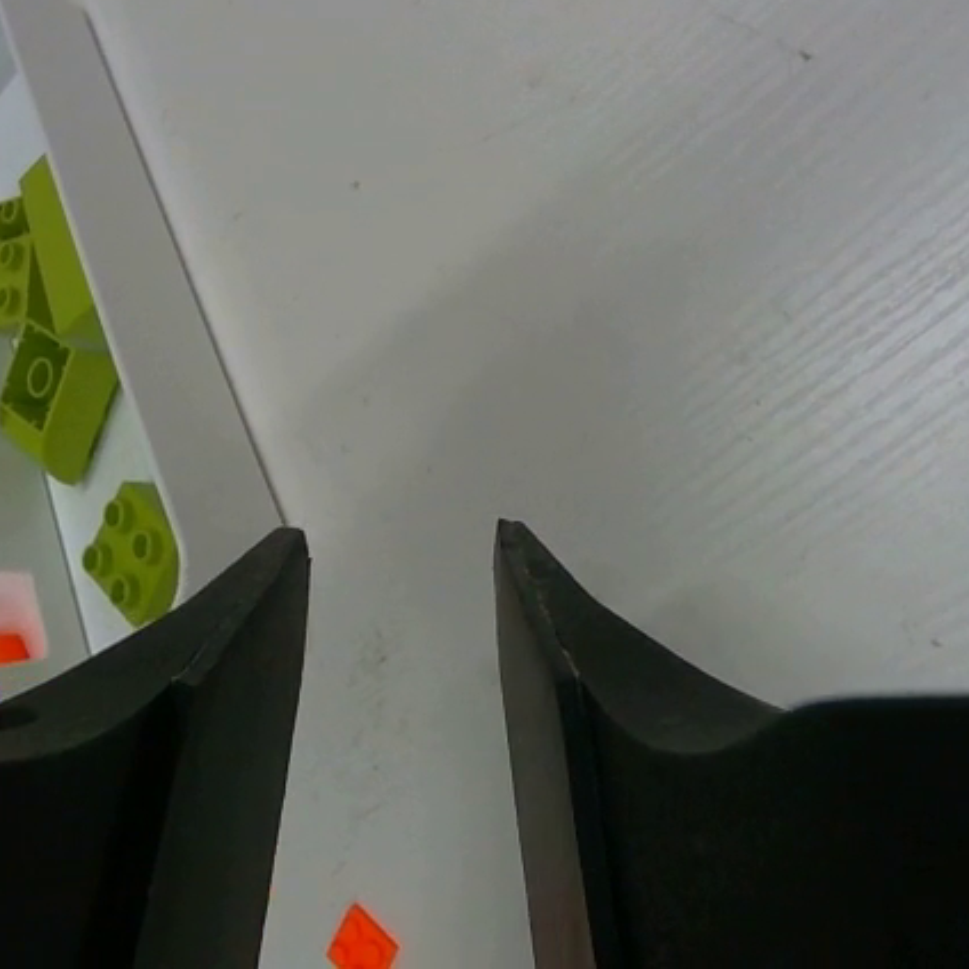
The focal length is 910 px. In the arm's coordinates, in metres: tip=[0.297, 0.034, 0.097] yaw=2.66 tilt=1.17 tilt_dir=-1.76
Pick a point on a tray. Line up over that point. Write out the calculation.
Tray: pixel (156, 330)
Spot straight below the gripper: (596, 563)
Error right in the image ~ -0.121 m
Error up in the image ~ 0.072 m
Image right, in the arm's axes = (cos(yaw), sin(yaw)) = (cos(2.66), sin(2.66)) = (-0.886, 0.463)
Image up, in the arm's axes = (-sin(yaw), cos(yaw)) = (-0.463, -0.886)
Move = error right * image right + error up * image up = -0.121 * (-0.886, 0.463) + 0.072 * (-0.463, -0.886) = (0.074, -0.120) m
Goal = tip + move = (0.297, 0.034) + (0.074, -0.120) = (0.371, -0.086) m
Distance to move = sqrt(0.074**2 + (-0.120)**2) = 0.141 m
Lined up to begin with (within 0.02 m)? 0.141 >= 0.02, so no
